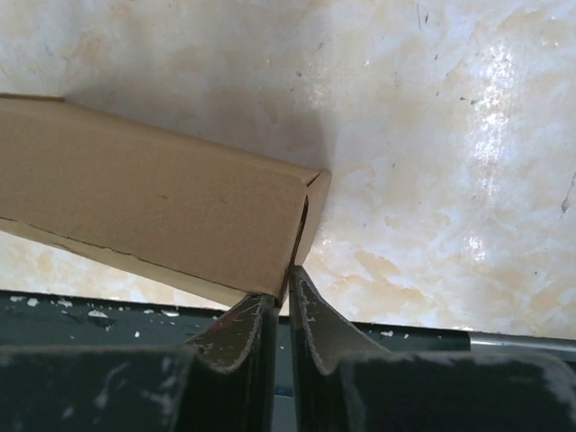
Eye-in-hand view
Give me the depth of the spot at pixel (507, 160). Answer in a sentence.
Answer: From the lens, the spot at pixel (507, 160) is about 203 mm away.
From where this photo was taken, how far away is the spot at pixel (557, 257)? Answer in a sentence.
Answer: The camera is separated from the spot at pixel (557, 257) by 214 mm.
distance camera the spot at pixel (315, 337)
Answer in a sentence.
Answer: The depth at the spot at pixel (315, 337) is 77 mm.
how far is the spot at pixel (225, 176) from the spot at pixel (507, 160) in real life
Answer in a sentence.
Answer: The spot at pixel (507, 160) and the spot at pixel (225, 176) sit about 149 mm from each other.
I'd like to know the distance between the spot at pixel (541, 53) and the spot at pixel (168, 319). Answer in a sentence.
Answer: The spot at pixel (541, 53) and the spot at pixel (168, 319) are 285 mm apart.
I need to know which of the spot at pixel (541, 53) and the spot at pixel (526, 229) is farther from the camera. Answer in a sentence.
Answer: Of the pair the spot at pixel (541, 53) and the spot at pixel (526, 229), the one farther out is the spot at pixel (526, 229).
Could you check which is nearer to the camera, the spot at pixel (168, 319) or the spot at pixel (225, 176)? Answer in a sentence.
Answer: Measured from the camera, the closer of the spot at pixel (168, 319) and the spot at pixel (225, 176) is the spot at pixel (225, 176).
